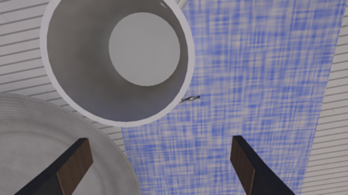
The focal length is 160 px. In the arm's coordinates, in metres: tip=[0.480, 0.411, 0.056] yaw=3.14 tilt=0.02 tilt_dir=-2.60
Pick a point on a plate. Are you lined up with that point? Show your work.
Plate: at (47, 138)
Where the gripper would land: (164, 112)
Offset right in the image ≈ -0.125 m
Offset up in the image ≈ -0.024 m
Image right, in the arm's axes = (cos(yaw), sin(yaw)) = (cos(3.14), sin(3.14)) = (-1.000, 0.002)
Image up, in the arm's axes = (-sin(yaw), cos(yaw)) = (-0.002, -1.000)
Move = offset right × image right + offset up × image up = -0.125 × (-1.000, 0.002) + (-0.024) × (-0.002, -1.000) = (0.125, 0.024) m
New position = tip + move = (0.480, 0.411) + (0.125, 0.024) = (0.605, 0.435) m
Length of the move = √(0.125² + 0.024²) = 0.127 m
Lined up (within 0.02 m)? 0.127 ≥ 0.02, so no
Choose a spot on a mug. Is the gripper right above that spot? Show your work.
Mug: at (119, 57)
Where the gripper would land: (164, 112)
Offset right in the image ≈ -0.039 m
Offset up in the image ≈ 0.057 m
Image right, in the arm's axes = (cos(yaw), sin(yaw)) = (cos(3.14), sin(3.14)) = (-1.000, 0.002)
Image up, in the arm's axes = (-sin(yaw), cos(yaw)) = (-0.002, -1.000)
Move = offset right × image right + offset up × image up = -0.039 × (-1.000, 0.002) + 0.057 × (-0.002, -1.000) = (0.039, -0.057) m
New position = tip + move = (0.480, 0.411) + (0.039, -0.057) = (0.519, 0.354) m
Length of the move = √(0.039² + (-0.057)²) = 0.069 m
Lined up (within 0.02 m)? 0.069 ≥ 0.02, so no
